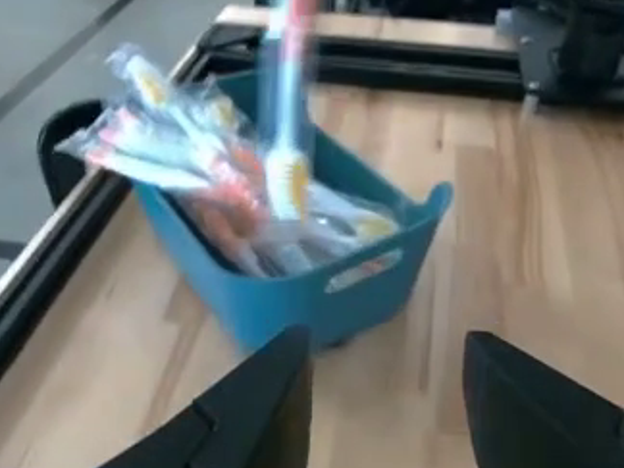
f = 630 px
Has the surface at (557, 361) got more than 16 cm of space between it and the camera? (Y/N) Y
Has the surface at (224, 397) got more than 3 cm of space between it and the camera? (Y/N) Y
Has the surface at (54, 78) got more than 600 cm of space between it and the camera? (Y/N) N
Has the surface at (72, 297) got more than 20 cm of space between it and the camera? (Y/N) Y
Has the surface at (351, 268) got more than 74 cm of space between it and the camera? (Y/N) N
